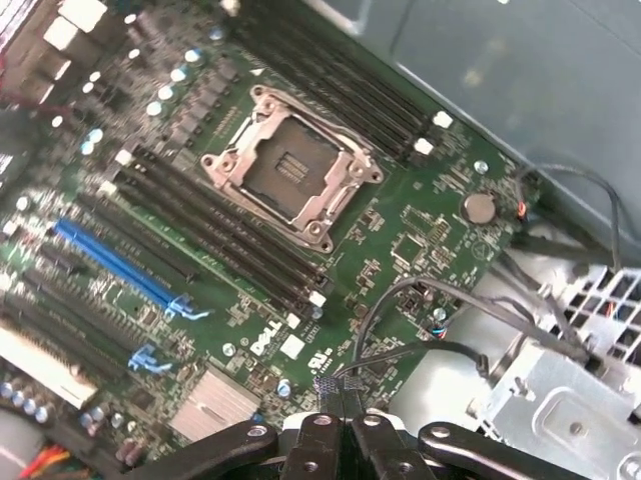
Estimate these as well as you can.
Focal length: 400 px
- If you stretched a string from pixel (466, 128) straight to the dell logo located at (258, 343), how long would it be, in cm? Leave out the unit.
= 19.6
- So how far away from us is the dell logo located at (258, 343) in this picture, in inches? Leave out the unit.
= 10.2
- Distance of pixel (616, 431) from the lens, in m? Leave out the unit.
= 0.181
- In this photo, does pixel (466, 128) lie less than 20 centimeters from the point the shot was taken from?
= No.
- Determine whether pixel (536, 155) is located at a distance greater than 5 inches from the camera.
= Yes.
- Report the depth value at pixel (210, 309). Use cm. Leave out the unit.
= 25.7
